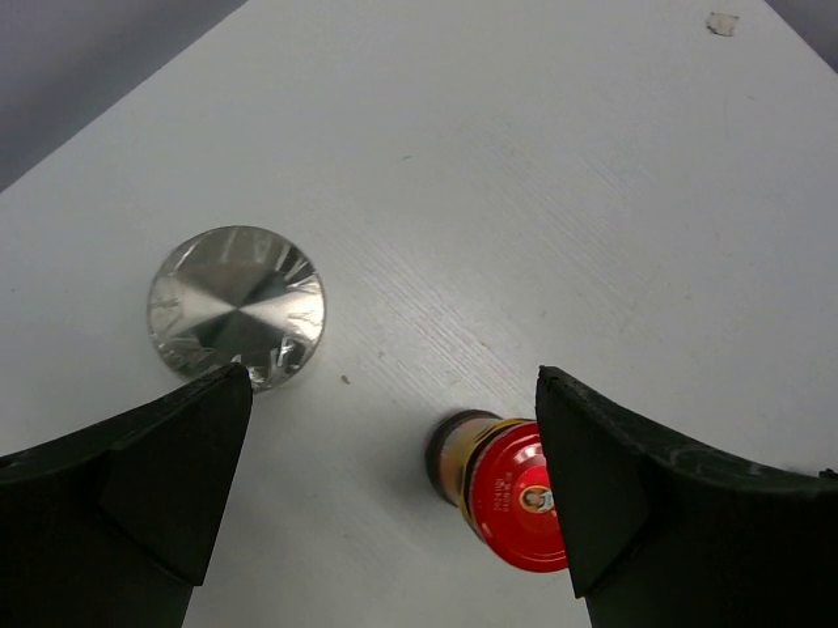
### How far left/right must the TCP travel to sit in line with the red-lidded dark jar seen at [517, 495]?
It comes to 5.3cm right.

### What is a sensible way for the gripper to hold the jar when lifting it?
Grip it firmly around its sides

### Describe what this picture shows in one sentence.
Two black gripper fingers reach over a pale surface holding a shiny round silver object and a jar with a red lid.

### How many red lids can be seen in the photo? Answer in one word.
One

